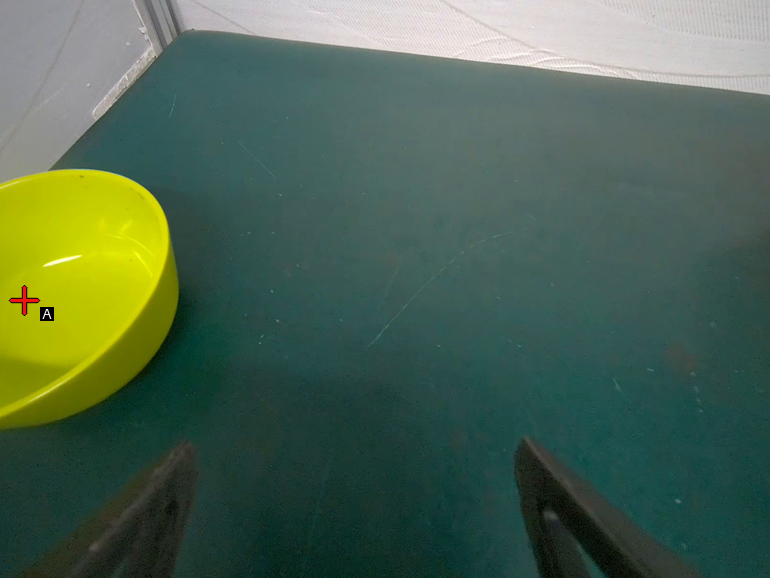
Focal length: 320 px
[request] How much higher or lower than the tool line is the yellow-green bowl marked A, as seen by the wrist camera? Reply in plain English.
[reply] About 0.003 m up.
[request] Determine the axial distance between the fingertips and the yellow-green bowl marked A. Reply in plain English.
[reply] Roughly 0.083 m ahead of the tips.
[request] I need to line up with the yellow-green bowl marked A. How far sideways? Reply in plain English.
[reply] 0.172 m left, more or less.
